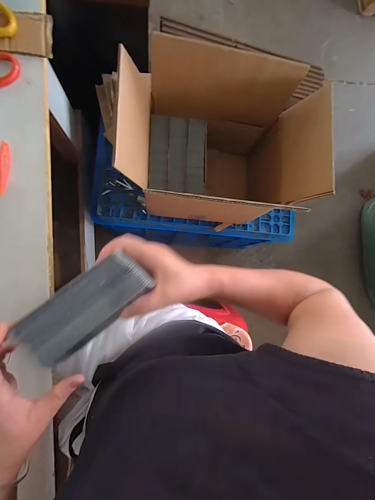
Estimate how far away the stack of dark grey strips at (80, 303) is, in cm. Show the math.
Opposite edges: (28, 352), (141, 265)
Actual size: about 14.4 cm
Apparent size = sqrt((141 - 28)^2 + (352 - 265)^2) = 143 px
Focal length: about 230 px
Distance = focal length * actual size / apparent size = 230 * 14.4 / 143 = 23.2 cm
